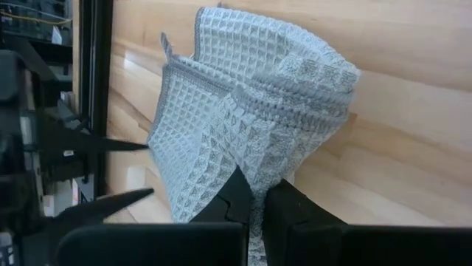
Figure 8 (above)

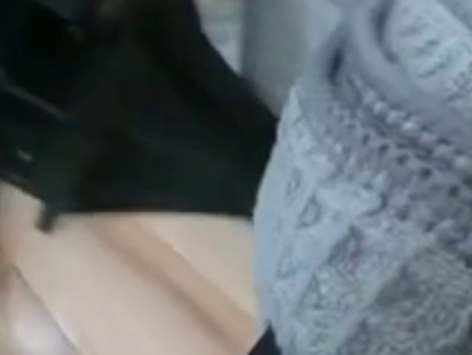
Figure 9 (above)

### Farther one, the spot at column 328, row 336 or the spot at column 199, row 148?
the spot at column 199, row 148

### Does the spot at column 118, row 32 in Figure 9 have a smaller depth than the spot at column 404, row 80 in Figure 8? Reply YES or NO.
NO

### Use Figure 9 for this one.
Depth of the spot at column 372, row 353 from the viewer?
0.080 meters

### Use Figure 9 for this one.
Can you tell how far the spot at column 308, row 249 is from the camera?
0.092 meters

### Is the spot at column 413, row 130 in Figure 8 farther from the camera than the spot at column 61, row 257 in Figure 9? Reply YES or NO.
NO

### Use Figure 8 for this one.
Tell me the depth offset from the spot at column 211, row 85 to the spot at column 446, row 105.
-0.070 meters

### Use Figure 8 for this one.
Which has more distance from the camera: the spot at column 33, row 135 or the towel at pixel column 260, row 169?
the spot at column 33, row 135

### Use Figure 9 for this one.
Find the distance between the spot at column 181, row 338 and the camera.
0.303 meters

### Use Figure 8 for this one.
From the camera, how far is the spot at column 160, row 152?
0.202 meters

